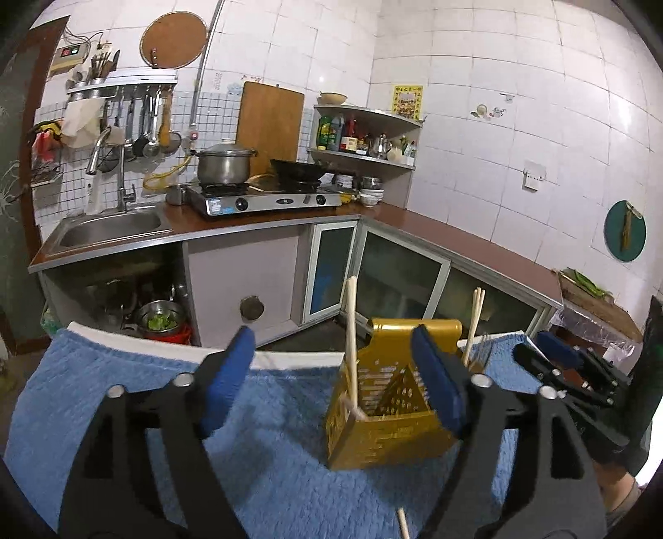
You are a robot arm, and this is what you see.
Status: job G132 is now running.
**Point 309,100 or the yellow perforated utensil holder seen at 385,419, farther from camera? Answer in a sentence.**
Between the yellow perforated utensil holder seen at 385,419 and point 309,100, the one that lies farther from the camera is point 309,100.

**is point 263,402 more distant from the lens than point 480,243**
No

**Estimate how far from the lens point 199,107 is. Tell me briefly.**
Point 199,107 lies at roughly 1.016 m from the camera.

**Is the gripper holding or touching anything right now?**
The gripper's blue-padded fingers are around a yellow slotted holder, though it's hard to tell whether they are touching it.

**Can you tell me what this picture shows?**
A gripper with blue-padded fingers reaches towards a yellow slotted holder on a blue cloth, in a white-tiled kitchen with a sink, a gas stove and corner shelves.

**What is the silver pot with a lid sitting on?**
The gas stove

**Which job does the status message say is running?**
G132

